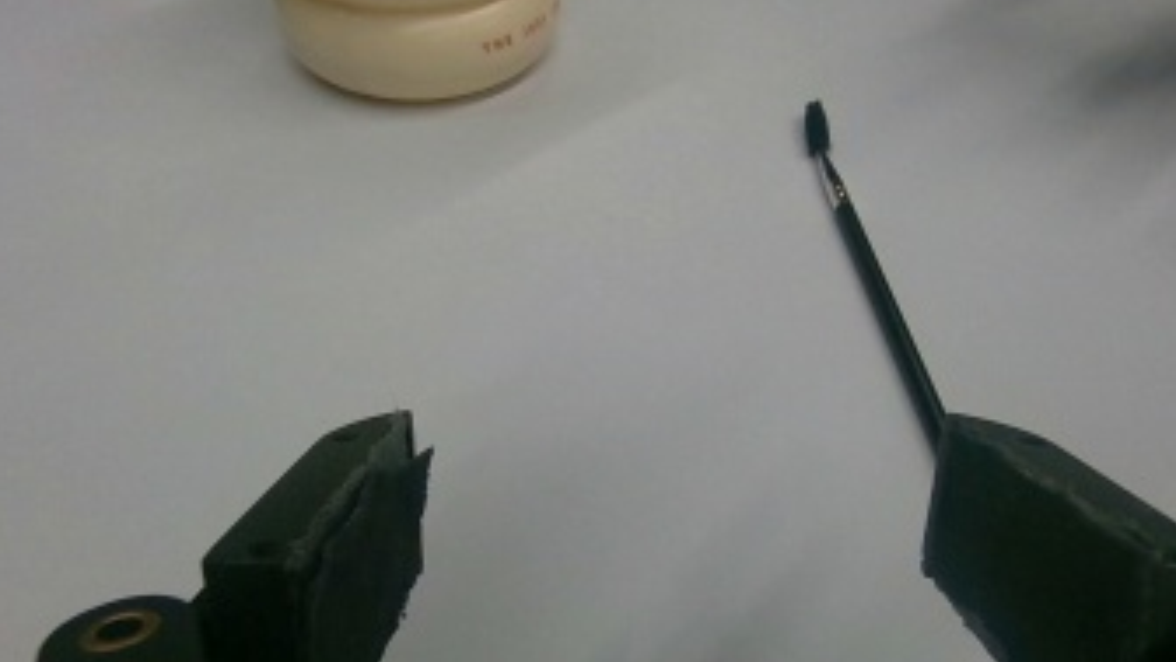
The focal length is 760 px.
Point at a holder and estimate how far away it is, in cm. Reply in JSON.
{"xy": [418, 40], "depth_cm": 25.1}
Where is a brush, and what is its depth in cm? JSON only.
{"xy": [873, 271], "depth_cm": 23.2}
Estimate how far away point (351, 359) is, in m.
0.202
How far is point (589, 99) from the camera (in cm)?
28.4
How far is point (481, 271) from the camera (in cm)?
22.5
